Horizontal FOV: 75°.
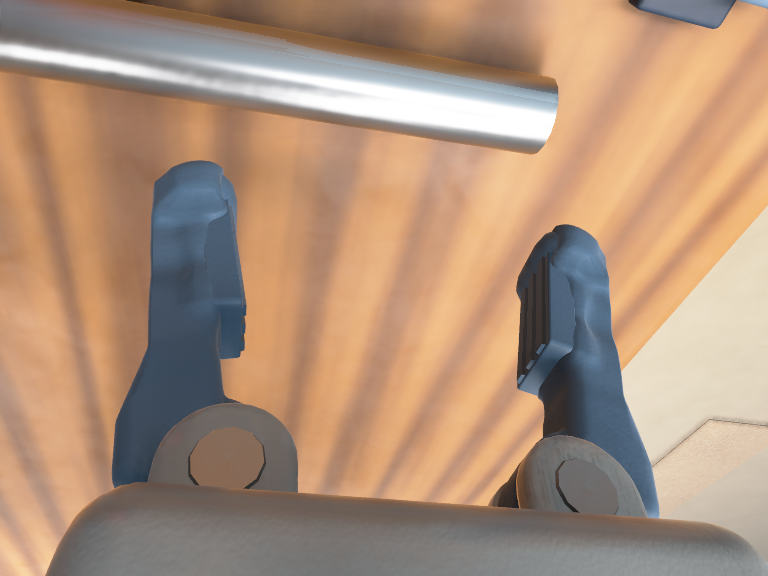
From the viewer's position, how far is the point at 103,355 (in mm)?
276

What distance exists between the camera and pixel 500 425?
336 millimetres

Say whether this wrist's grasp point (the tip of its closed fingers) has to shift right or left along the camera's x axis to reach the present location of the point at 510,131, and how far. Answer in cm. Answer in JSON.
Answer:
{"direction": "right", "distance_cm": 4.1}

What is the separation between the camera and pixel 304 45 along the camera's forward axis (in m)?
0.151

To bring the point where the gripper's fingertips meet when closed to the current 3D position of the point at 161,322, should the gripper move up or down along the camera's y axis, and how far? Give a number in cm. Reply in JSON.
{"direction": "down", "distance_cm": 1.9}

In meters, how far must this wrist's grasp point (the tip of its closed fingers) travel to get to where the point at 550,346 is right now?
0.048

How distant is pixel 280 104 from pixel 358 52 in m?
0.029

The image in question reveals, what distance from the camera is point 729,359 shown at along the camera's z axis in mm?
1565

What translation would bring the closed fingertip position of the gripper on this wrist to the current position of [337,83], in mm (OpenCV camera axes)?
(-15, -49, 30)

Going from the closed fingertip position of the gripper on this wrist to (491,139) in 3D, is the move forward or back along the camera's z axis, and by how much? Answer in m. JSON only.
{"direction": "forward", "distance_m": 0.045}

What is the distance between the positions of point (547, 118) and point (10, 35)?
161mm

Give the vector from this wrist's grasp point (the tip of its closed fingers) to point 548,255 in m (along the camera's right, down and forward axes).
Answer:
(0.037, 0.006, -0.007)

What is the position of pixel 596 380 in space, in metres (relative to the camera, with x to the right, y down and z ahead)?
(0.039, 0.017, 0.091)

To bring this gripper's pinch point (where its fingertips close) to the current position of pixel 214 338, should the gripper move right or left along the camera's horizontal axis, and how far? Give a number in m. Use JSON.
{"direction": "left", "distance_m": 0.028}

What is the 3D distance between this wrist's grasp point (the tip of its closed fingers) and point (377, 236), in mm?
103

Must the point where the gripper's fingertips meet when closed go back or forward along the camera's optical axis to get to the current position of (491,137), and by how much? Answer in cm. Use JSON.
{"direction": "forward", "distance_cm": 4.4}

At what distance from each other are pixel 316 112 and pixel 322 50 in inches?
0.71

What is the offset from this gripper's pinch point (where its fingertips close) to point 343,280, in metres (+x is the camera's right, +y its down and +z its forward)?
(-0.021, 0.010, 0.120)

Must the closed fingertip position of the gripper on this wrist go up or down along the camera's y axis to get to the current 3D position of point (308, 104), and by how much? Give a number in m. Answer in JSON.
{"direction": "up", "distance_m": 0.044}

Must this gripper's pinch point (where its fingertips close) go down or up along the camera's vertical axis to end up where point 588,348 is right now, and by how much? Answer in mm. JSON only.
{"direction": "down", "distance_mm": 25}
